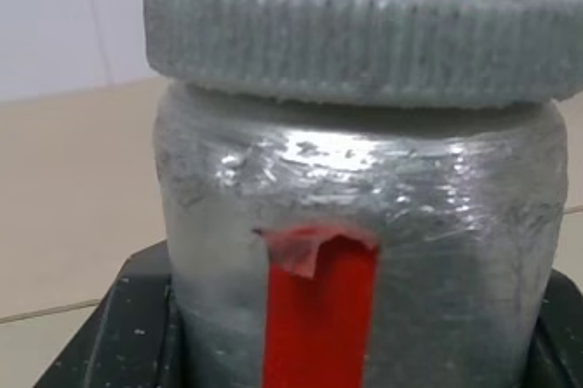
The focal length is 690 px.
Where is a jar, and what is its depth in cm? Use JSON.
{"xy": [366, 305], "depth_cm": 5.9}
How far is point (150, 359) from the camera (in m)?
0.066
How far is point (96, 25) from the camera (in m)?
0.552
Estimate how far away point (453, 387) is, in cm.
6.4
